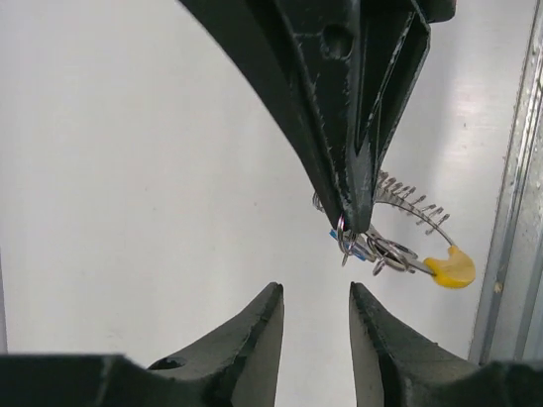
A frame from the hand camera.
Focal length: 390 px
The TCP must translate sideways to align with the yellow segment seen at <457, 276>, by 6.9 centimeters right.
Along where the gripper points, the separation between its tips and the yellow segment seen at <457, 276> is 2.9 centimeters.
